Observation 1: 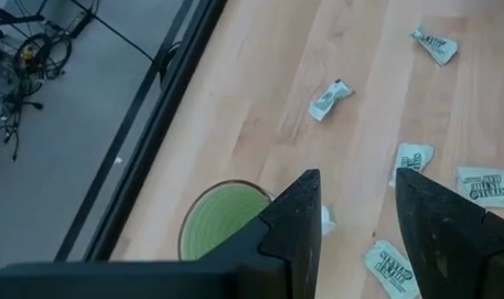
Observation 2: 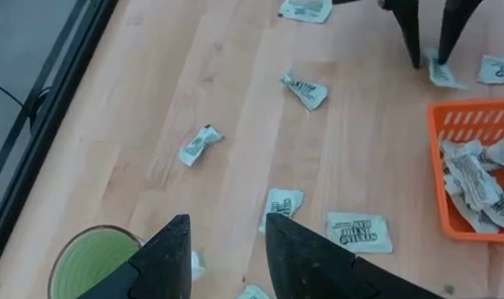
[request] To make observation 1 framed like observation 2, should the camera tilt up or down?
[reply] up
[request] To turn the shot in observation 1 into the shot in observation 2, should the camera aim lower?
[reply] no
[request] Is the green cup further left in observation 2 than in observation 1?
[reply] yes
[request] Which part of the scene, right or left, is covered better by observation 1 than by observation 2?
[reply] left
